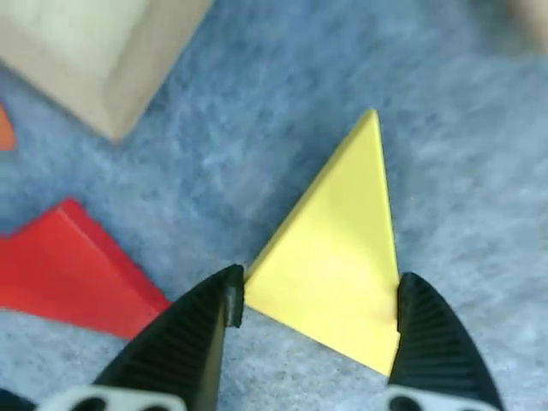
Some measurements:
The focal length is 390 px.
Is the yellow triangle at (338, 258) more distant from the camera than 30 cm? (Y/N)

N

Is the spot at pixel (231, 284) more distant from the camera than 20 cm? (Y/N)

N

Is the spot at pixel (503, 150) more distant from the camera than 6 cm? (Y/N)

Y

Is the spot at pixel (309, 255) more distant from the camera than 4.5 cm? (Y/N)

Y

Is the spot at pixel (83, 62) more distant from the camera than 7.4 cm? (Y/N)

Y

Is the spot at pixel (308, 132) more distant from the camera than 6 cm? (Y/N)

Y

